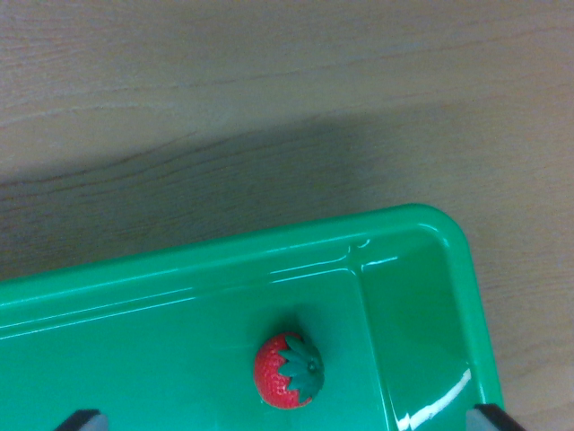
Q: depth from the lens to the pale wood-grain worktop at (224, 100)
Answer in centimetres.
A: approximately 37.8 centimetres
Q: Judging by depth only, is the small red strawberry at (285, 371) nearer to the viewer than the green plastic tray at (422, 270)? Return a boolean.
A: false
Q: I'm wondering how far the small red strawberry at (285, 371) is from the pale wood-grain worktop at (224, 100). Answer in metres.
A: approximately 0.185 metres
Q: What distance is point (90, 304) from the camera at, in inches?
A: approximately 13.7 inches
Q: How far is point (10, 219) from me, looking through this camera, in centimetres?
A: approximately 36.4 centimetres
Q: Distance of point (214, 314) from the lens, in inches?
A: approximately 14.5 inches
